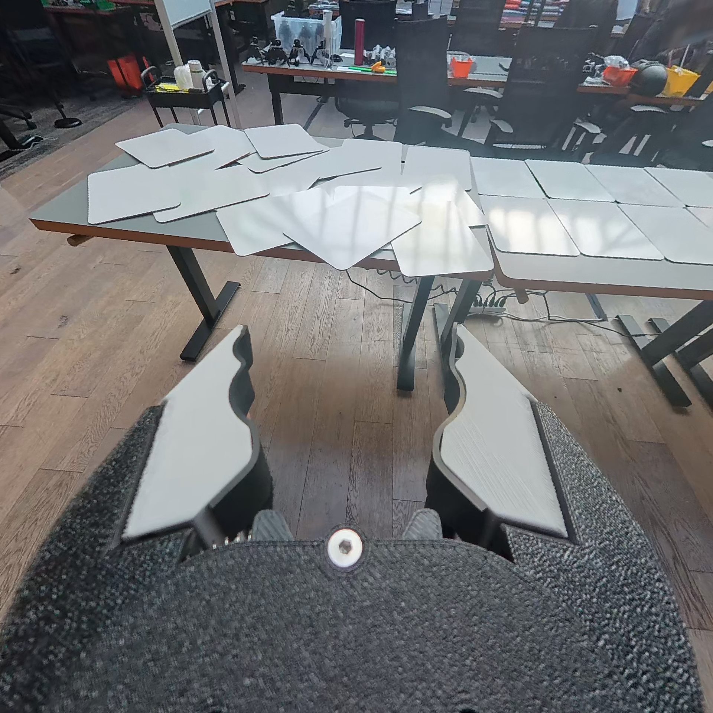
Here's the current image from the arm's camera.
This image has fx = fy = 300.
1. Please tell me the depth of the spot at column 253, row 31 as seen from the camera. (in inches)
Approximately 175.2 inches.
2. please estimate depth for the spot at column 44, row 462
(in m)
Its depth is about 1.133 meters.
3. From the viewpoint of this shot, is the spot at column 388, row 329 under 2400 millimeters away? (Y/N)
Y
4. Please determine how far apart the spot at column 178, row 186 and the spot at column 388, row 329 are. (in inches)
They're about 41.9 inches apart.
